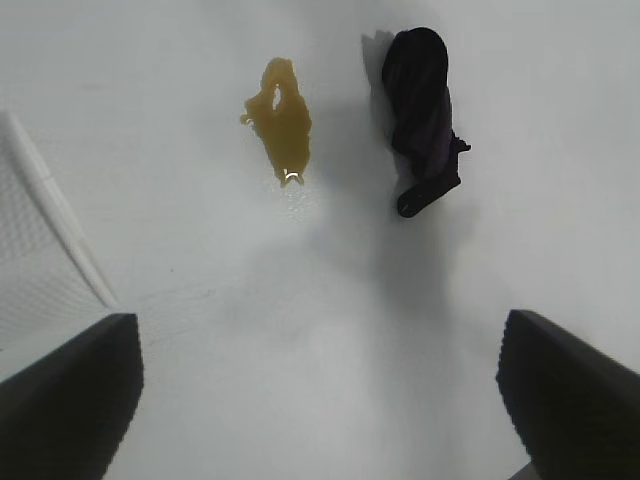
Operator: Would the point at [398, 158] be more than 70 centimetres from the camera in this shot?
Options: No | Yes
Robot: No
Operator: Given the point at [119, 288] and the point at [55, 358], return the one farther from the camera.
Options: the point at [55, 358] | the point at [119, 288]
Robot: the point at [119, 288]
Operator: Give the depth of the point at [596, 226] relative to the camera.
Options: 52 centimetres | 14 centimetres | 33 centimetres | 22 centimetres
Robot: 52 centimetres
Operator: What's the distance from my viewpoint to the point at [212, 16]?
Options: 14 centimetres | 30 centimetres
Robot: 30 centimetres
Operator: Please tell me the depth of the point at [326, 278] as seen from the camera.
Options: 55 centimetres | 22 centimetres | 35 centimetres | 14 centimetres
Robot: 35 centimetres
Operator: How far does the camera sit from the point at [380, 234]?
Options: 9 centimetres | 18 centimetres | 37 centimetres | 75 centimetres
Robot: 37 centimetres
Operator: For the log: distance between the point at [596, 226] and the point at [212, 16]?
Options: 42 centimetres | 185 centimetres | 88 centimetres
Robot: 42 centimetres
